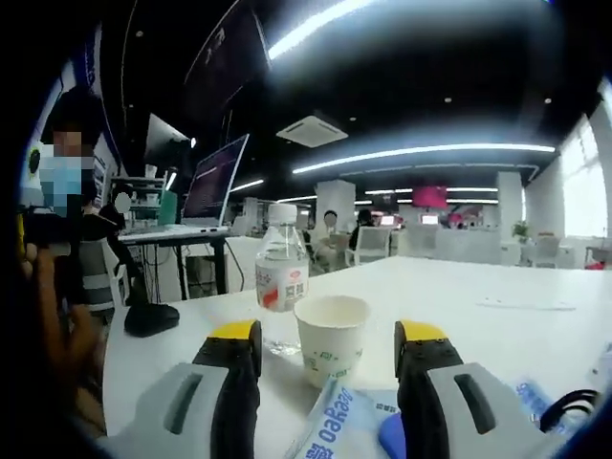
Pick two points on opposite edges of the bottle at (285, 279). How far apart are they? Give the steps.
True size ~ 5.5 cm
Opposite edges: (256, 279), (307, 279)
Size in the image = 307 - 256 = 51 px
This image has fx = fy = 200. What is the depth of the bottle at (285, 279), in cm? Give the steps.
Depth = focal length * true size / size in the image = 200 * 5.5 / 51 = 21.6 cm
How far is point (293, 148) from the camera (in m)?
4.231
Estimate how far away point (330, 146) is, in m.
4.073
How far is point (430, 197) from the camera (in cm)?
298.5
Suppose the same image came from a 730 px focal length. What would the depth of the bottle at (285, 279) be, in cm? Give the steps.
Depth = focal length * true size / size in the image = 730 * 5.5 / 51 = 78.7 cm
